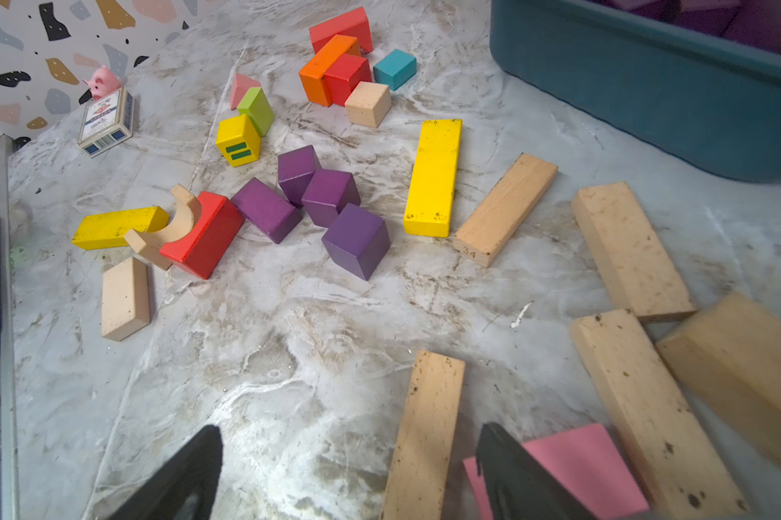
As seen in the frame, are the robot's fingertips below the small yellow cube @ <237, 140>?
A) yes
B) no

A

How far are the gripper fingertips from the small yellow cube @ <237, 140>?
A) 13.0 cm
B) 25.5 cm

B

